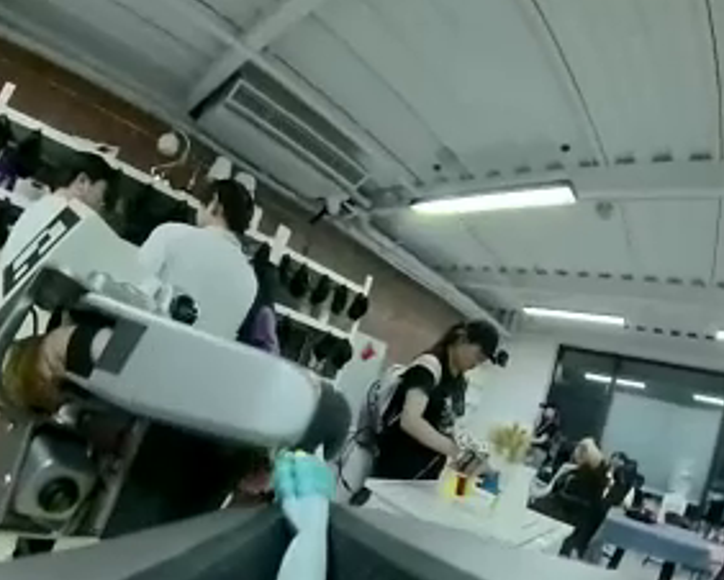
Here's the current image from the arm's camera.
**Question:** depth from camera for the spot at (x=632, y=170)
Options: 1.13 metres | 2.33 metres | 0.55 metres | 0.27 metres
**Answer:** 2.33 metres

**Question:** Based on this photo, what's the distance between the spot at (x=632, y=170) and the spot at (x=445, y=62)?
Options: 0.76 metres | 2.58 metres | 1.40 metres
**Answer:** 1.40 metres

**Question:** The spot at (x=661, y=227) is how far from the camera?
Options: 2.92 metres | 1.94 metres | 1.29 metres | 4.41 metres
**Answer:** 2.92 metres

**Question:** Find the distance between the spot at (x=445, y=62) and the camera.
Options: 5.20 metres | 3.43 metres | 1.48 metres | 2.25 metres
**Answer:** 2.25 metres

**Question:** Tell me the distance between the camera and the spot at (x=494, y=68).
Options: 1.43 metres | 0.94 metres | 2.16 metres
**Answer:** 2.16 metres

